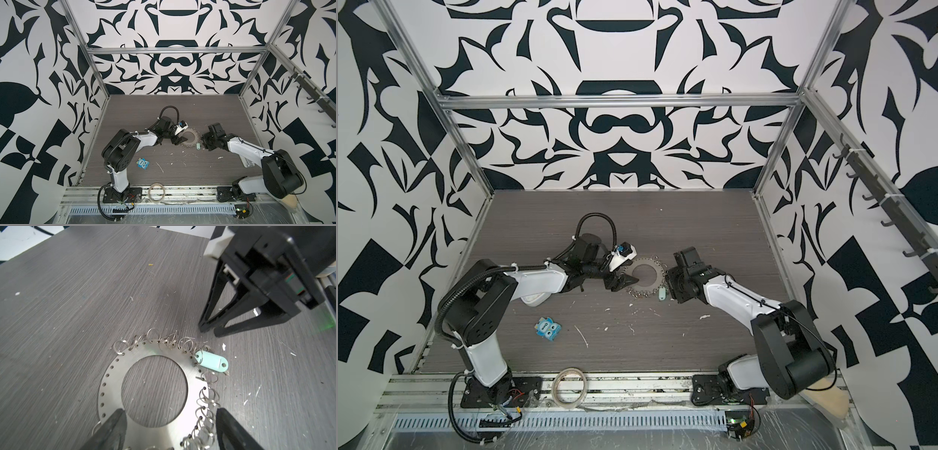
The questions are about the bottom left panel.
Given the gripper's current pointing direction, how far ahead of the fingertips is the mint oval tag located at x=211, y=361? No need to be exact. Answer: 10 centimeters.
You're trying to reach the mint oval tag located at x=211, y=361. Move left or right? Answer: Right.
